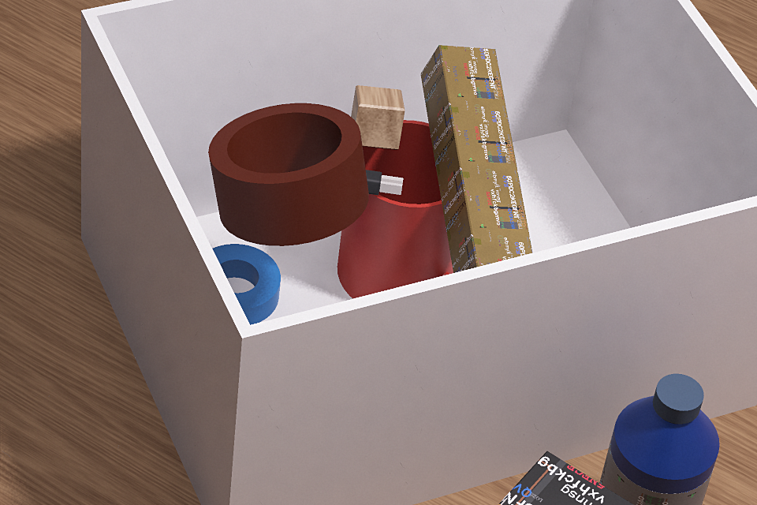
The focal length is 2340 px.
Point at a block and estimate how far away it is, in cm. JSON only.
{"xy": [378, 116], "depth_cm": 160.1}
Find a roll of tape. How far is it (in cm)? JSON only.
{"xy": [292, 194], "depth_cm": 149.5}
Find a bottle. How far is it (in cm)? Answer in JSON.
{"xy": [663, 447], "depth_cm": 146.3}
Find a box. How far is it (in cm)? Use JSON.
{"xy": [474, 157], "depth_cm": 157.4}
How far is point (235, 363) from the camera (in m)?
1.39
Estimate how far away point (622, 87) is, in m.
1.71
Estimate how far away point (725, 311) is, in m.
1.55
